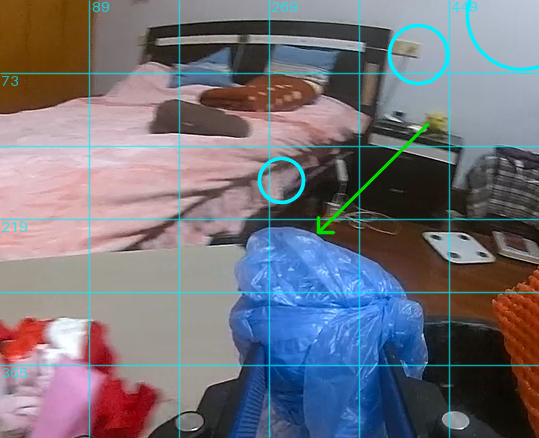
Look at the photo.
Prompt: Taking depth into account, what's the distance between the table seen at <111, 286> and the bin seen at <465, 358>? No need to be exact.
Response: 0.4 meters

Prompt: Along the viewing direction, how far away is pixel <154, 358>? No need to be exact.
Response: 0.3 meters

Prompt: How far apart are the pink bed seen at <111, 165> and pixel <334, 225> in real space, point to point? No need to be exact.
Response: 1.2 meters

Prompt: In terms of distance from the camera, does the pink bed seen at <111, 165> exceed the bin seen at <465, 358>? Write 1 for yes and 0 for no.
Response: 1

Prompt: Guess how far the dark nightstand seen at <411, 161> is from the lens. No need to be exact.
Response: 1.7 meters

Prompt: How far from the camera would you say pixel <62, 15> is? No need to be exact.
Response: 2.6 meters

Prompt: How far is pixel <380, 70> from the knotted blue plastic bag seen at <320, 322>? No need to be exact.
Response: 2.2 meters

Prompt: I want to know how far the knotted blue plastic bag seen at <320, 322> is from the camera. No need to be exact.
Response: 0.1 meters

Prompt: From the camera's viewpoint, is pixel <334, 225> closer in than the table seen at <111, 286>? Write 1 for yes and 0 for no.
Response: 0

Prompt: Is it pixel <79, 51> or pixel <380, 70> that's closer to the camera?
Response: Pixel <380, 70>

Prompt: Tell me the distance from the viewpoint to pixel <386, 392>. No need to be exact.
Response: 0.1 meters

